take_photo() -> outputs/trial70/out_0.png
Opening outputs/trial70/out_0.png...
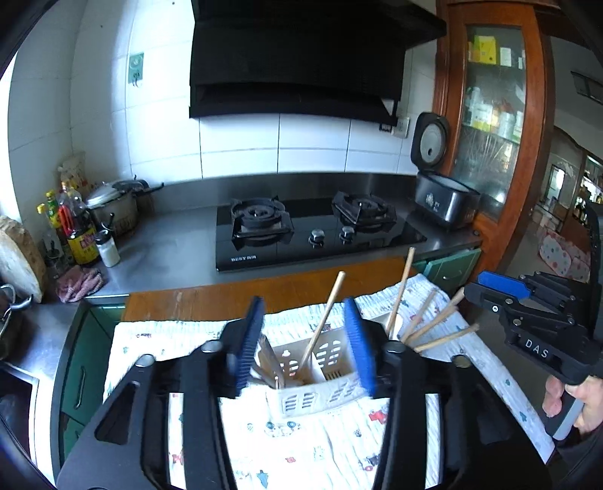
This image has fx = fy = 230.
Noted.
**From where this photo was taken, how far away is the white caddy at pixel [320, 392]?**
Its depth is about 23.4 centimeters.

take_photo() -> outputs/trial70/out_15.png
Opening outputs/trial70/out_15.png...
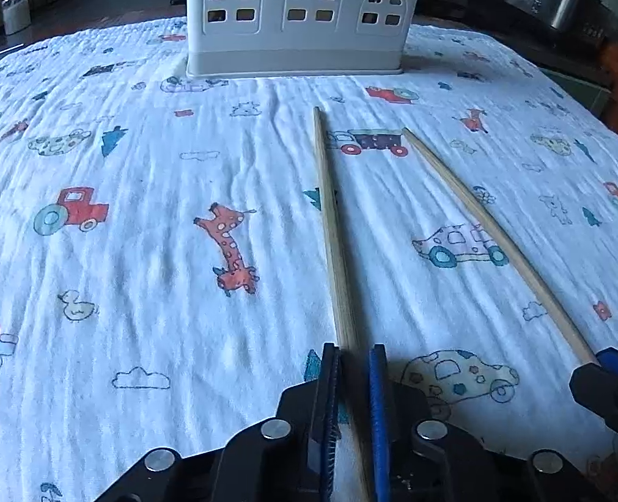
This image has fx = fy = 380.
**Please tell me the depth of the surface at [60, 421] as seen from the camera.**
I'd say 10.2 centimeters.

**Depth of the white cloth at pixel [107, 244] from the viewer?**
It's about 15.5 centimeters away.

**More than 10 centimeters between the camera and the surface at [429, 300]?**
Yes

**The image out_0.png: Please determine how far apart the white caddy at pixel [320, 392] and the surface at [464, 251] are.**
Close to 91.3 centimeters.

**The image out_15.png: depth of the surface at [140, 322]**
About 13.3 centimeters from the camera.

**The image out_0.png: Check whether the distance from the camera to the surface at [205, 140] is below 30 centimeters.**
No

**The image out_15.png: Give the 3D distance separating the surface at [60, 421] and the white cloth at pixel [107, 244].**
Around 8.1 centimeters.

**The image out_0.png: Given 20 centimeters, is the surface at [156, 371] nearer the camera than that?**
Yes

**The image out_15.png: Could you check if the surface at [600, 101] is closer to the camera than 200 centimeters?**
Yes

